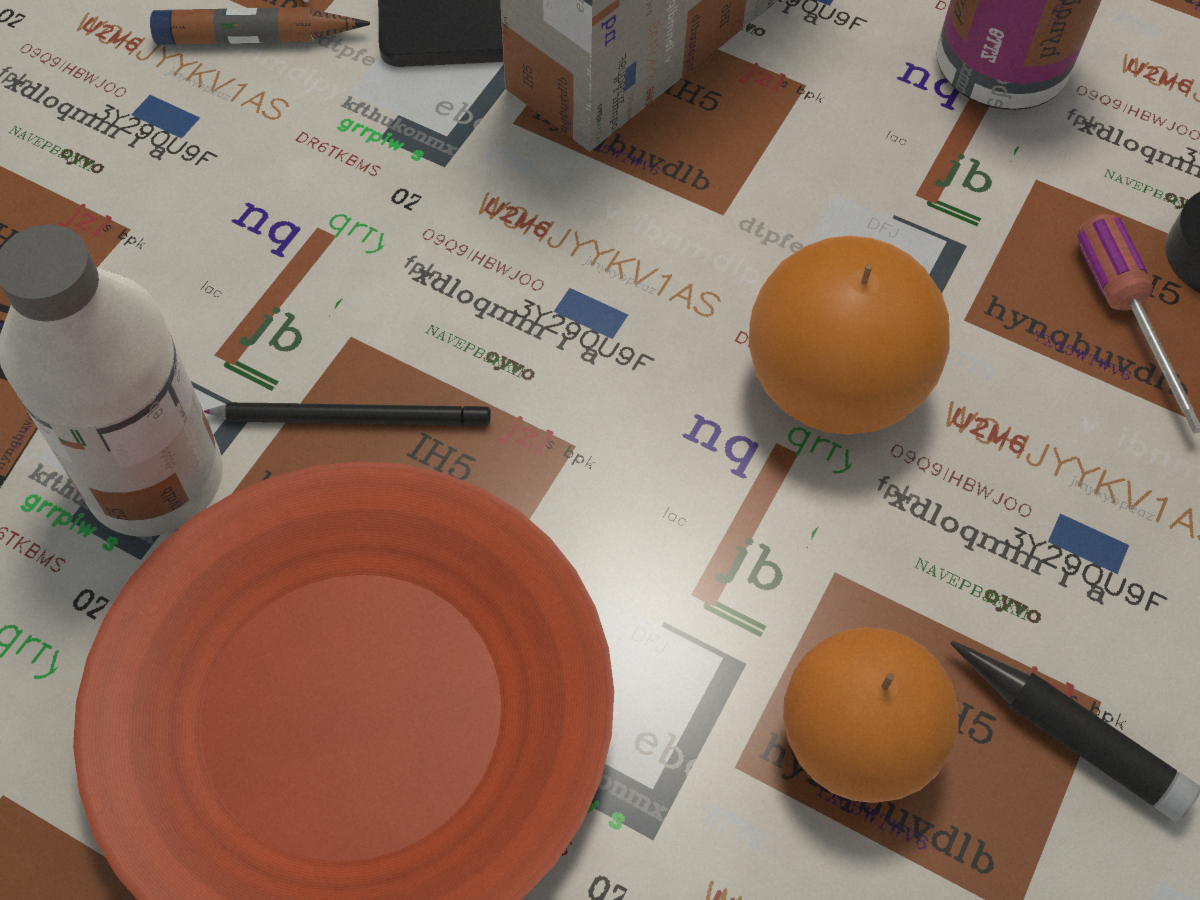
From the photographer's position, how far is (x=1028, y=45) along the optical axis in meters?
0.674

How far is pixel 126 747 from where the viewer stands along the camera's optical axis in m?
0.539

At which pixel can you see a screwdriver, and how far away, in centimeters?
[1127, 288], 64.3 centimeters

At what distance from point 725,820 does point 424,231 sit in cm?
29.9

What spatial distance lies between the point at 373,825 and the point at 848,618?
0.201 m

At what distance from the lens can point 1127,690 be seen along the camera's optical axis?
572 millimetres

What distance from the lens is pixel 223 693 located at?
0.560 metres

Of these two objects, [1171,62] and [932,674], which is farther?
[1171,62]

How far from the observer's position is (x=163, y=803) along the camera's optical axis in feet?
1.745

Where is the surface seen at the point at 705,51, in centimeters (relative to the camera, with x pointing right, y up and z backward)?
(5.2, 19.6, -72.3)

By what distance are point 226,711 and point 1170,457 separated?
401 mm

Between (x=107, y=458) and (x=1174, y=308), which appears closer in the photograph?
(x=107, y=458)

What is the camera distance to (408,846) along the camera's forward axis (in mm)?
533

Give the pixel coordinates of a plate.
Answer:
[345,697]

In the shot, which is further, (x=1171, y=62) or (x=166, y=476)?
(x=1171, y=62)

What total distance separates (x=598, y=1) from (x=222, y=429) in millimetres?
241

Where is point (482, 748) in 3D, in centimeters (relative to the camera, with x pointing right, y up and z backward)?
(-4.4, -11.2, -55.2)

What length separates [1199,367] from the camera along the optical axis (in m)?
0.645

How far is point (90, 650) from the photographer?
551 mm
